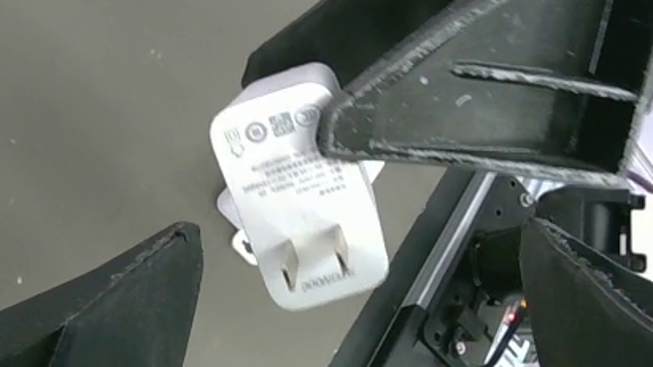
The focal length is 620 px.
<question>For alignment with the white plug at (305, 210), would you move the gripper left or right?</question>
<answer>My answer: left.</answer>
